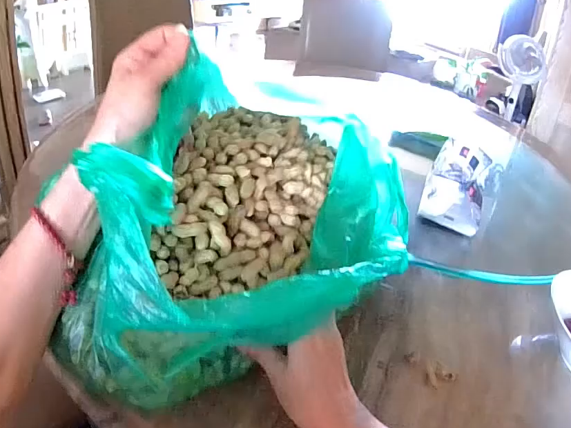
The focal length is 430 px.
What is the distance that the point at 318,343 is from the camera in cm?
31.1

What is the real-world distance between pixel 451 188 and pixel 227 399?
15.47 inches

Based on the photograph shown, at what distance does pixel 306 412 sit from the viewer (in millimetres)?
288

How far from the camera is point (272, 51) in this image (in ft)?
9.543

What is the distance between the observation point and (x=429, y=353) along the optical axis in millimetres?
424

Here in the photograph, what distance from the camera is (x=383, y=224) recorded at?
1.417 feet

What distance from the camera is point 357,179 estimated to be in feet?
1.474

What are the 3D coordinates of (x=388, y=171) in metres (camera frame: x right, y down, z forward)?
(0.118, -0.050, 0.478)

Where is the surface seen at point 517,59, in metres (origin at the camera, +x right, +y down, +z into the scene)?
(1.347, -0.943, 2.095)

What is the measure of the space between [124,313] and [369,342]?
27.6cm

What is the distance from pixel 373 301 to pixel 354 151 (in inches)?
6.89

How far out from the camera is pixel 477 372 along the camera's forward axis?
410mm

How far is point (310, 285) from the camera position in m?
0.285

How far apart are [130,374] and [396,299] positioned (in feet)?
1.078

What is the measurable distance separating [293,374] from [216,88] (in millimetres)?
231

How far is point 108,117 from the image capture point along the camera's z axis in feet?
0.901

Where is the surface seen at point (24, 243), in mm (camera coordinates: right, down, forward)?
(-180, 15, 255)

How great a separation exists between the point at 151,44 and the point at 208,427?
0.317 meters
